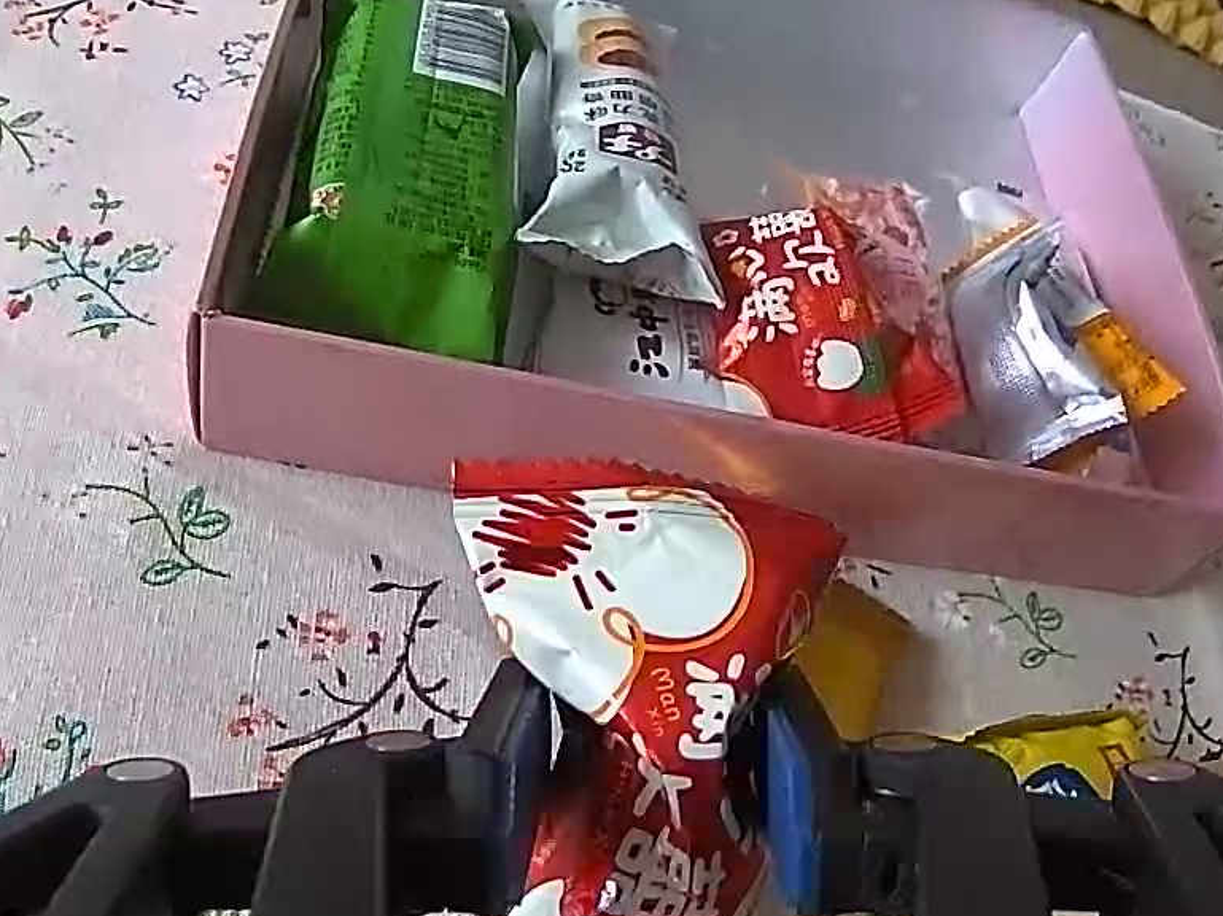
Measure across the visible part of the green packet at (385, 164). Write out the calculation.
Physical span ≈ 4.3 cm
Edges: (307, 148), (514, 190)
Span in pixels = sqrt((514 - 307)^2 + (190 - 148)^2) = 211 px
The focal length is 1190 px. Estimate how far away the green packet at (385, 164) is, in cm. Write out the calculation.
Depth = focal length * physical span / span in pixels = 1190 * 4.3 / 211 = 24.3 cm
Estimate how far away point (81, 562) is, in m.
0.209
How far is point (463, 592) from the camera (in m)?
0.233
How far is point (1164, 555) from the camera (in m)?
0.277
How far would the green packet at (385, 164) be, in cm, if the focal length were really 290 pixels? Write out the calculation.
Depth = focal length * physical span / span in pixels = 290 * 4.3 / 211 = 5.9 cm
